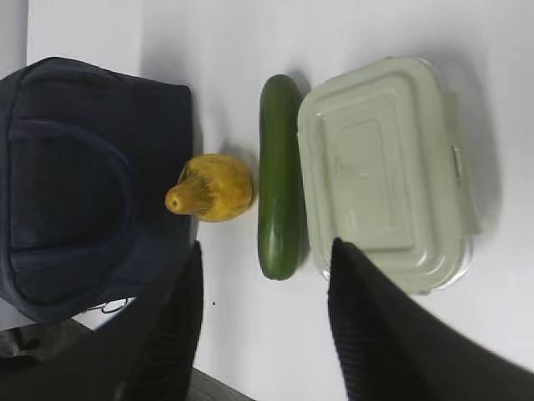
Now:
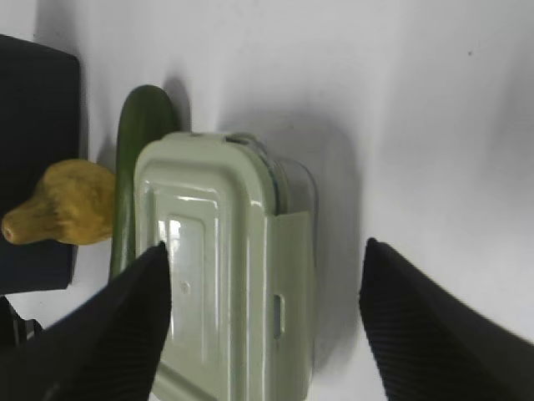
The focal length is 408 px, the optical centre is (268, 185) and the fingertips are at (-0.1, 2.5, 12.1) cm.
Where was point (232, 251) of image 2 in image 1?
[412, 124]
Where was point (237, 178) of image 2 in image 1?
[408, 74]
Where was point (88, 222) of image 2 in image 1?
[230, 194]
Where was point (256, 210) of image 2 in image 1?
[429, 89]
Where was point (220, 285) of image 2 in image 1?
[403, 154]
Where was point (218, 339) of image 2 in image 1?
[406, 193]
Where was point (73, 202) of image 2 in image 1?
[220, 177]
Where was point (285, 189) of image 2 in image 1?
[439, 78]
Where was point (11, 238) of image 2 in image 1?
[176, 207]
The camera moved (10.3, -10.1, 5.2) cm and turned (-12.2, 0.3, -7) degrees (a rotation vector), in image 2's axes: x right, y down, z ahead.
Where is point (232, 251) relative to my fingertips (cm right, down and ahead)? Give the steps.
Same point in image 1: (412, 124)
Lens distortion: small
Without the rotation = (412, 124) rotated by (12.2, -0.3, 7) degrees = (429, 51)
Disparity in y = 51 - 251 = -200 px
Pixels from centre = 51 - 185 = -134 px
Depth = (focal length * move down - pixels from centre * move ahead) / disparity = (408 * (-10.1) - (-134) * 5.2) / (-200) = (-4120.8 - (-696.8)) / (-200) = -3424 / (-200) = 17.1 cm
Right of the camera = (x - centre x) * depth / focal length = (232 - 268) * 17.1 / 408 = -1.5 cm
Down from the camera = (y - centre y) * depth / focal length = (251 - 185) * 17.1 / 408 = 2.8 cm
Offset = (right, down, depth) - fingertips = (-1.5, 2.8, 17.1) - (-0.1, 2.5, 12.1) = (-1.4, 0.3, 5.0) cm
Would the fingertips close on that exact spot? no
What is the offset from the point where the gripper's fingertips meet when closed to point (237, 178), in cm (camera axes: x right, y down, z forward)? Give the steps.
Same point in image 1: (408, 74)
Lens distortion: small
Without the rotation = (408, 74) rotated by (12.2, -0.3, 7) degrees = (436, -6)
Disparity in x = 436 - 237 = 199 px
Pixels from centre = 436 - 268 = 168 px
Depth = (focal length * move right - pixels from centre * move ahead) / disparity = (408 * 10.3 - 168 * 5.2) / 199 = (4202.4 - 873.6) / 199 = 3328.8 / 199 = 16.7 cm
Right of the camera = (x - centre x) * depth / focal length = (237 - 268) * 16.7 / 408 = -1.3 cm
Down from the camera = (y - centre y) * depth / focal length = (178 - 185) * 16.7 / 408 = -0.3 cm
Offset = (right, down, depth) - fingertips = (-1.3, -0.3, 16.7) - (-0.1, 2.5, 12.1) = (-1.2, -2.8, 4.6) cm
Would the fingertips close on that exact spot? no
